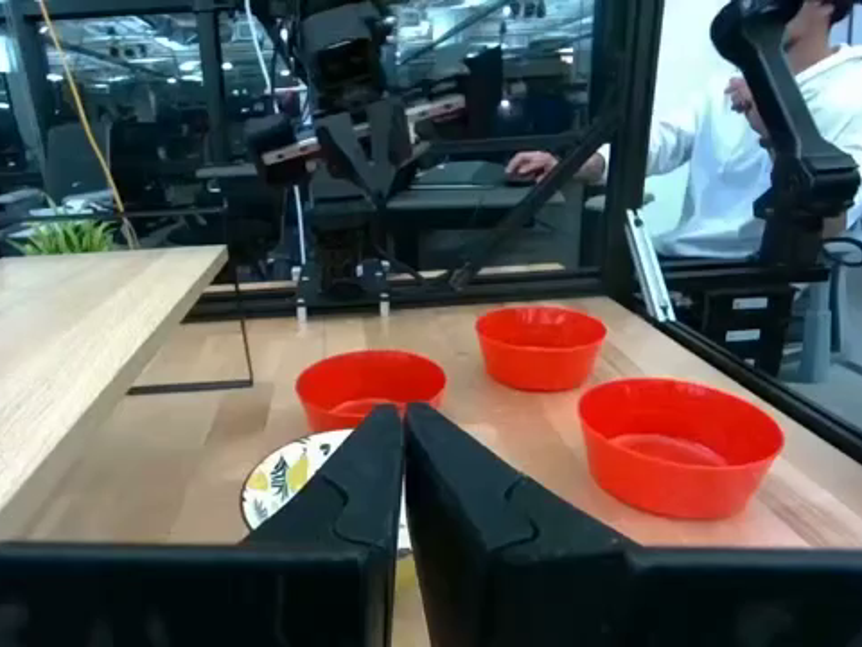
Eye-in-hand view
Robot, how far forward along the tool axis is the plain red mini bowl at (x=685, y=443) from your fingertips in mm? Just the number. 276
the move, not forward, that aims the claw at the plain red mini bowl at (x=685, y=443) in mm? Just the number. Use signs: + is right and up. 237, -169
